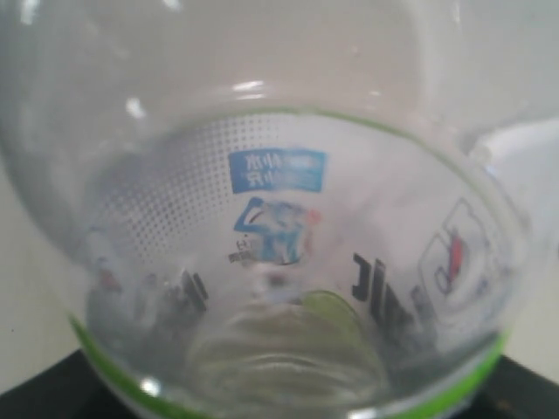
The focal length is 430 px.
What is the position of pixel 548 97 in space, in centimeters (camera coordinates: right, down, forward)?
(22.6, -7.9, 36.4)

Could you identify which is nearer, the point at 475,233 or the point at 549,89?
the point at 475,233

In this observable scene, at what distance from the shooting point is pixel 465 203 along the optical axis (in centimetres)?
27.7

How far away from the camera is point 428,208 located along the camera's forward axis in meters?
0.272

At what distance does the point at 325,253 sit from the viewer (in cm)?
24.2

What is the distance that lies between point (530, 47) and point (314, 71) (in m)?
0.226

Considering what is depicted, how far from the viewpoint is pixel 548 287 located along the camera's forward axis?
23.3 centimetres

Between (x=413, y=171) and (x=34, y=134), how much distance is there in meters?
0.261

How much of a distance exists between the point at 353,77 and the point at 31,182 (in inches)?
10.10

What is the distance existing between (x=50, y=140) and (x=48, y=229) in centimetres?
7.9

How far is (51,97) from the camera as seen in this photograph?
31.6 cm

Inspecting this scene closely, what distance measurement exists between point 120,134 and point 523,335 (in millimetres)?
277

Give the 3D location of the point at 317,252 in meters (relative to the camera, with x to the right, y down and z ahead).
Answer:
(0.022, 0.034, 0.242)

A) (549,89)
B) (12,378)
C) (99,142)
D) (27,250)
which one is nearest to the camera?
(12,378)

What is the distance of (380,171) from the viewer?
0.963 ft

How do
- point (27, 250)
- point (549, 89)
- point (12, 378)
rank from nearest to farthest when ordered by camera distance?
point (12, 378) → point (27, 250) → point (549, 89)

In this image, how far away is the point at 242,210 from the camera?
26.4 cm

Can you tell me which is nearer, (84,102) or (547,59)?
(84,102)

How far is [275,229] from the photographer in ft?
0.833

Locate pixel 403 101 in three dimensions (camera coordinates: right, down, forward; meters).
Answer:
(0.101, -0.073, 0.351)

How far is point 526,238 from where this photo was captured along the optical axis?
0.857 ft

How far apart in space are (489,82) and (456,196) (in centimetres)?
15.5

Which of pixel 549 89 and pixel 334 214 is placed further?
pixel 549 89
